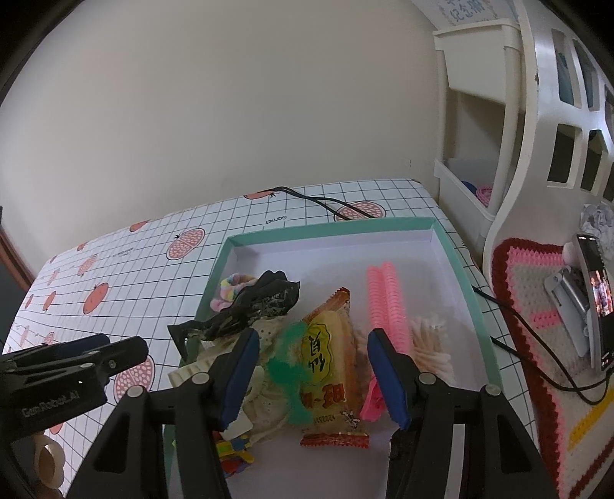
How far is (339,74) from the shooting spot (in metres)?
0.296

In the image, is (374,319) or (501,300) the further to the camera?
(501,300)

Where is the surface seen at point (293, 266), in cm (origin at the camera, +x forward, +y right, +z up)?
(24.0, -1.7, 0.3)

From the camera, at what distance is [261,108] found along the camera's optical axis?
13.49 inches

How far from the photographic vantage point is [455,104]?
1.005 feet

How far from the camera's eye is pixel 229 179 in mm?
441

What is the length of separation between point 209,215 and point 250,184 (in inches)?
5.20

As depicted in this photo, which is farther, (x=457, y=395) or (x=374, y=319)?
(x=374, y=319)

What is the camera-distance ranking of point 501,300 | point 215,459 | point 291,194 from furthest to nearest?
point 291,194 → point 501,300 → point 215,459

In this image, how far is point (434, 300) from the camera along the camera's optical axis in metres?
0.185

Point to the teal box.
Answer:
[478,303]

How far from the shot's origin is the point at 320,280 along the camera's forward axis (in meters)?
0.222

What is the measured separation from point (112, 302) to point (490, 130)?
76.3 cm

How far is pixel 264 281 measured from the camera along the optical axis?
0.563ft

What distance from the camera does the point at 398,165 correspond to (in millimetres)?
415

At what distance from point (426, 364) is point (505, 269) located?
0.531 ft

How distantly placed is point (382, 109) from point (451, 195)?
20.0cm

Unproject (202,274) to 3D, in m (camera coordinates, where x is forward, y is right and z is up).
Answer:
(0.264, -0.130, -0.006)
